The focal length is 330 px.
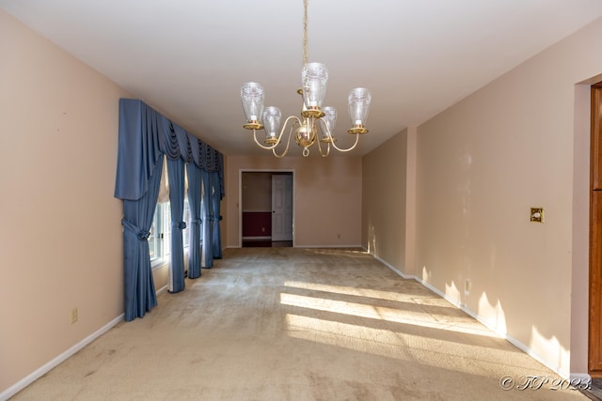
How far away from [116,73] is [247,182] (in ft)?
25.7

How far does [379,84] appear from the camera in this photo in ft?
11.1

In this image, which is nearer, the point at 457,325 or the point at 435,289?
the point at 457,325

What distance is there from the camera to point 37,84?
2404 mm

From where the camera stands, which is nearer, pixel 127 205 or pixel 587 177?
pixel 587 177

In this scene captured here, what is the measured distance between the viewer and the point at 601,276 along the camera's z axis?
2.41 meters

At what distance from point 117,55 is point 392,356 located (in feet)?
11.1

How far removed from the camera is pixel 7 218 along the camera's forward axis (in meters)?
2.17

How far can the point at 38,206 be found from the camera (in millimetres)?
2420

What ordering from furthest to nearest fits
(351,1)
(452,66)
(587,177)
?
(452,66) → (587,177) → (351,1)

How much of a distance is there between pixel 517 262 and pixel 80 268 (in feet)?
12.6

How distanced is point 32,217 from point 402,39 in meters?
2.97

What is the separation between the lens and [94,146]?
10.1 feet

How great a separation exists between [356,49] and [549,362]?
285cm

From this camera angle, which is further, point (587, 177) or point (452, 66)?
point (452, 66)

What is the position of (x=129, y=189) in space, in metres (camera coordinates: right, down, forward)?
(-1.78, -0.12, 3.46)

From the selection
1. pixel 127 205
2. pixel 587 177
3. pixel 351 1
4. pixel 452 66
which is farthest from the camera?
pixel 127 205

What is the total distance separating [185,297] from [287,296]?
133 centimetres

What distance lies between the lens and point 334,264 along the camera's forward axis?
21.6 ft

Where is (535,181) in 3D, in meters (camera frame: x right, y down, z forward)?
(1.93, -0.15, 2.74)

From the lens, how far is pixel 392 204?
6191 millimetres

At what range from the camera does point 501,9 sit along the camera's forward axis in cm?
208

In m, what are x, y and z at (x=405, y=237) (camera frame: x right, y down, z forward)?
(1.70, 0.60, 5.42)
